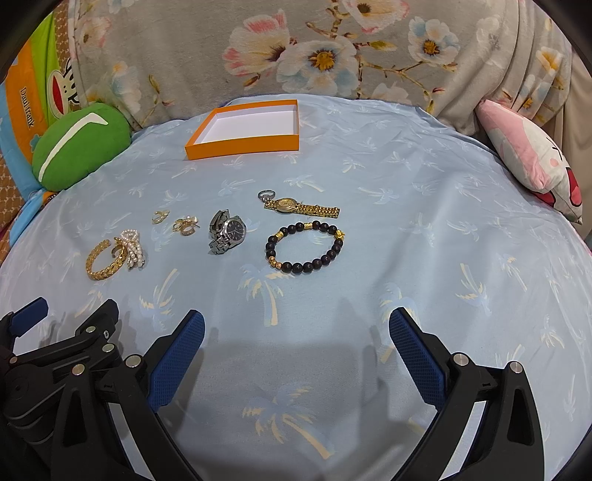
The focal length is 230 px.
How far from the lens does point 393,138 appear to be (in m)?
0.403

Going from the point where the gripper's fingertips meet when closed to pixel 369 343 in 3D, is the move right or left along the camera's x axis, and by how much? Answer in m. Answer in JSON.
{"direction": "right", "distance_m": 0.046}

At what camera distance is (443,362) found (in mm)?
65

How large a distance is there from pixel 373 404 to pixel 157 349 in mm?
117

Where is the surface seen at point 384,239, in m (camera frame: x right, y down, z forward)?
(0.082, -0.009, 0.206)

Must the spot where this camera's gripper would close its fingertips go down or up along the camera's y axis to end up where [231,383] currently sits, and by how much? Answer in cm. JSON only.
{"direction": "down", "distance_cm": 4.4}

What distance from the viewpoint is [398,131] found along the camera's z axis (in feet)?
1.386

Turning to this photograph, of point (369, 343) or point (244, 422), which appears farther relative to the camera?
point (369, 343)

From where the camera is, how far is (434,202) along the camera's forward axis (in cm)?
25.1

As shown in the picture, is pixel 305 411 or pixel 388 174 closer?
pixel 305 411

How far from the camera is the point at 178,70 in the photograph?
0.423 m

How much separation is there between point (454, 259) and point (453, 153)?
399 mm

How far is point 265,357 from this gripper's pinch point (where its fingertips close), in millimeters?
37

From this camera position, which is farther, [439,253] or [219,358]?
[439,253]

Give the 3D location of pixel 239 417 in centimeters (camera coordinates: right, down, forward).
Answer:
(-3.3, 9.6, 10.2)

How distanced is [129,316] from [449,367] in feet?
0.693

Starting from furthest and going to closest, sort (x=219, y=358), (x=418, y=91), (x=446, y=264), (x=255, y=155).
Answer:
(x=418, y=91) > (x=255, y=155) > (x=446, y=264) > (x=219, y=358)

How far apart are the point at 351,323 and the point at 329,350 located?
0.082 ft

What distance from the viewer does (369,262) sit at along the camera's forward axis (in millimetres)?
186

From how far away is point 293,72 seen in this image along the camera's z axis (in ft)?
1.578

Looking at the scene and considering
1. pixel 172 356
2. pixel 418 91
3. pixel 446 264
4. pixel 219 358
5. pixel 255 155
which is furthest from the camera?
pixel 418 91

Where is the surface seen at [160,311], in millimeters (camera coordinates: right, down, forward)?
(-107, 49, 152)

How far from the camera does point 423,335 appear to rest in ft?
0.269

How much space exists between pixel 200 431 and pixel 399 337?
0.402 ft

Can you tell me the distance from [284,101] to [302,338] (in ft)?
1.729

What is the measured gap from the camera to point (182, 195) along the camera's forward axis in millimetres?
276

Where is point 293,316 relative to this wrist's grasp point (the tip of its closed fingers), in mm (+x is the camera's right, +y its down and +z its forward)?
(-4, 10, 23)
